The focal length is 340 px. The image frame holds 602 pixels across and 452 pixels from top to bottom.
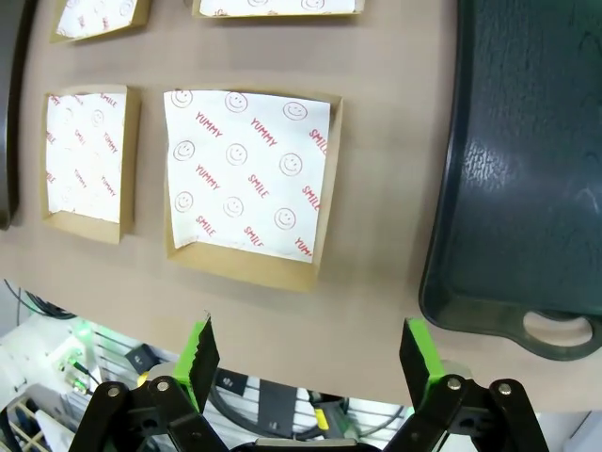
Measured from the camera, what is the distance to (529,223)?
0.746 feet

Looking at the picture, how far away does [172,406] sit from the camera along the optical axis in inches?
3.37

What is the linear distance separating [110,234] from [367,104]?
25.5 cm

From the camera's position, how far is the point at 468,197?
234 mm

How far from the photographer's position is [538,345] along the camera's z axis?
22.2 centimetres

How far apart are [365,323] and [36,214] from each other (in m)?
0.412

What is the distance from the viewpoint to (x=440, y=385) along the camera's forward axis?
0.099m

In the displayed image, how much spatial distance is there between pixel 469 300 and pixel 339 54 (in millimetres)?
220

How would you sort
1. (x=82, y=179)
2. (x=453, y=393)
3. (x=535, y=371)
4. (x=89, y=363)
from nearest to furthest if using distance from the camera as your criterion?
(x=453, y=393) → (x=535, y=371) → (x=82, y=179) → (x=89, y=363)

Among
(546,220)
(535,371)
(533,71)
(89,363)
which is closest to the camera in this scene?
(533,71)

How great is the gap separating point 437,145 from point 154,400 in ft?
0.780

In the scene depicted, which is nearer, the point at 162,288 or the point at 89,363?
the point at 162,288

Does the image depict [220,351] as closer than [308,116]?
No

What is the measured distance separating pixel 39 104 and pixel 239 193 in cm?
29.4

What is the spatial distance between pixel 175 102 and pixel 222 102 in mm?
37

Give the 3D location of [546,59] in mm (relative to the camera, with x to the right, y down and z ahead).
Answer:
(189, -135, 191)

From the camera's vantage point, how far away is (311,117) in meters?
0.241

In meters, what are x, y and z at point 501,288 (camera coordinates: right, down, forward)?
(0.165, 0.045, 0.245)

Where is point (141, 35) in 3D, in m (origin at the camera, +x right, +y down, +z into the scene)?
(-0.151, -0.187, 0.259)

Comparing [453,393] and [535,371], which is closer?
[453,393]

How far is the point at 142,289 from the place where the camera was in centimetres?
32.8

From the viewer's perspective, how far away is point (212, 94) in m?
0.238

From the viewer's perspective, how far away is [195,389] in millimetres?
106
